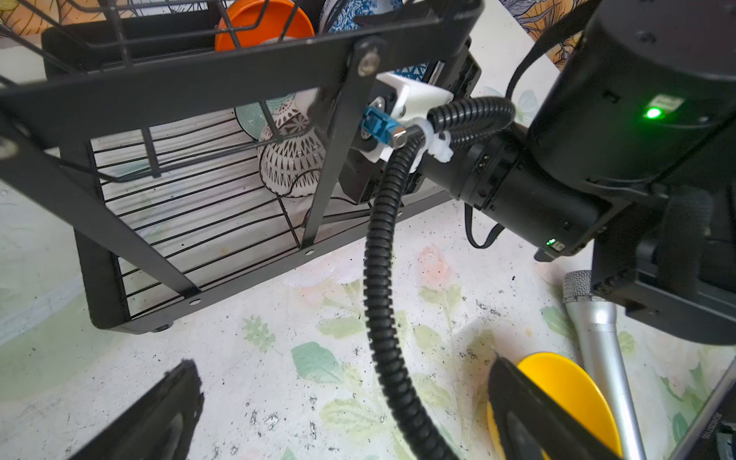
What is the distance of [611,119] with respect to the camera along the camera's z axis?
0.120 m

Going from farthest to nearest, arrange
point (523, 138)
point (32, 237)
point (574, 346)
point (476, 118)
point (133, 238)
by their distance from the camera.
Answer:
point (574, 346) → point (32, 237) → point (523, 138) → point (476, 118) → point (133, 238)

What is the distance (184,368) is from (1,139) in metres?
0.070

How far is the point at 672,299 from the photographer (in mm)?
142

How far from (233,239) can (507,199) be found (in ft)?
0.823

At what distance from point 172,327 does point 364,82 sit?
0.873 feet

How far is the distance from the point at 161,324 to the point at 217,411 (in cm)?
8.4

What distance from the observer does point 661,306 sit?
0.485 feet

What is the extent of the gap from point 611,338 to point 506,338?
10.5 cm

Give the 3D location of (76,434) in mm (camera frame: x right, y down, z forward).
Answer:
(-223, 146, 216)

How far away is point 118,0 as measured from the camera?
34.0 centimetres

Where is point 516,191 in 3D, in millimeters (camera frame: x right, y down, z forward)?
(86, -22, 178)

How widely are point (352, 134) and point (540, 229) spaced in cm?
12.6

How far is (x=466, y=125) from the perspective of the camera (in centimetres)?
14.7

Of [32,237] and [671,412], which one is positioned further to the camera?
[671,412]

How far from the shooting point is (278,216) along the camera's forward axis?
0.314 m

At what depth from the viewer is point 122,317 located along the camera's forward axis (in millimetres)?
225

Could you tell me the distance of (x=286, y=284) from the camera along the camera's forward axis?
0.297 meters

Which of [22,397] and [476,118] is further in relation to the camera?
[22,397]

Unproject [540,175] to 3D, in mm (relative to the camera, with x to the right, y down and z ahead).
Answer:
(95, -29, 170)

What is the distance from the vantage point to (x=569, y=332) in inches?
14.82

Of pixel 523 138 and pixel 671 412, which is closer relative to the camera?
pixel 523 138

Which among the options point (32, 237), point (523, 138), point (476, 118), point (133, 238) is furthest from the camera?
point (32, 237)
